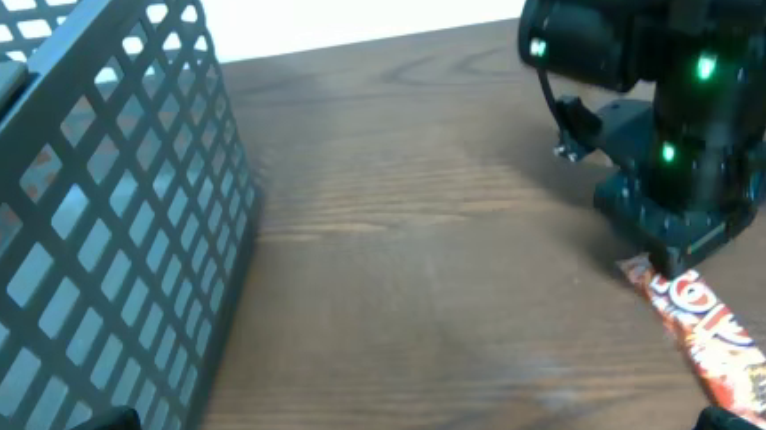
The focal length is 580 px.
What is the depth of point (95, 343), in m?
0.275
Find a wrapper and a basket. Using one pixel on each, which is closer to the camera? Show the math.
Wrapper: pixel (736, 374), depth ≈ 37.0 cm
Basket: pixel (48, 205), depth ≈ 24.1 cm
Depths: 24.1 < 37.0
Closer to the camera: basket
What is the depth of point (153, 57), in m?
0.328
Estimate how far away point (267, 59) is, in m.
0.756
